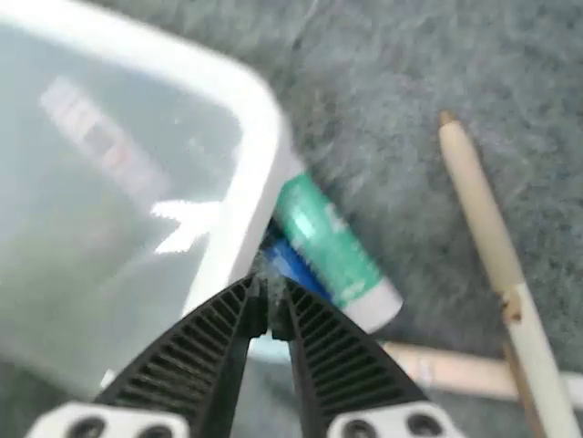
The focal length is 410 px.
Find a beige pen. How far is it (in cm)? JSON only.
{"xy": [486, 225], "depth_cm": 15.4}
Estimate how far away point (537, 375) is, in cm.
13.6
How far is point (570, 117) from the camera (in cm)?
15.6
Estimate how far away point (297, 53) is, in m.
0.166
